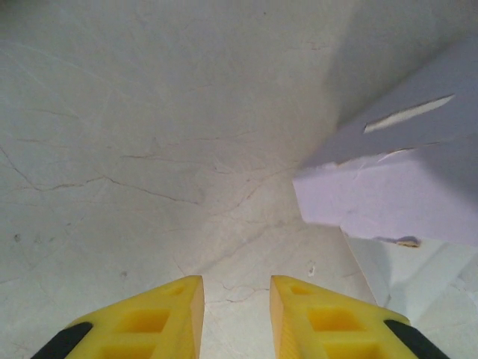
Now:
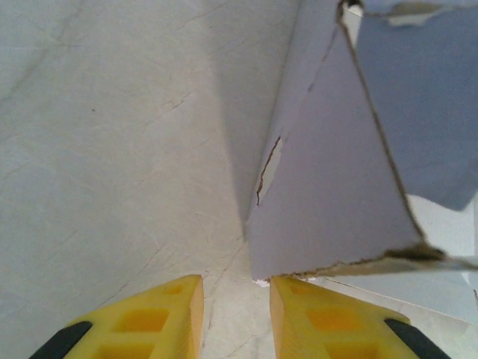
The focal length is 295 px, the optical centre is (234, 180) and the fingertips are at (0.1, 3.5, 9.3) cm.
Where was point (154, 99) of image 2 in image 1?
[304, 34]
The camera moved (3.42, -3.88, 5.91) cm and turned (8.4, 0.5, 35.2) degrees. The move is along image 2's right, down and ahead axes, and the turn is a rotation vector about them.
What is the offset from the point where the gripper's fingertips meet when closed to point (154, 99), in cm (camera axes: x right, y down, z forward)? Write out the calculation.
Same point in image 1: (304, 34)
Lens distortion: small
Without the rotation = (304, 34) rotated by (-8.4, -0.5, -35.2) degrees = (219, 71)
Parallax in x = 219 − 154 = 65 px
Pixels from centre = 219 − 234 = -15 px
Depth = (focal length × move right − pixels from centre × move ahead) ÷ parallax = (295 × 3.42 − (-15) × 5.91) ÷ 65 = (1008.9 − (-88.65)) ÷ 65 = 1097.55 ÷ 65 = 16.9 cm
Right of the camera = (x − centre x) × depth ÷ focal length = (154 − 234) × 16.9 ÷ 295 = -4.6 cm
Down from the camera = (y − centre y) × depth ÷ focal length = (99 − 180) × 16.9 ÷ 295 = -4.6 cm
Offset = (right, down, depth) − fingertips = (-4.6, -4.6, 16.9) − (0.1, 3.5, 9.3) = (-4.7, -8.1, 7.6) cm
Between the fingers? no
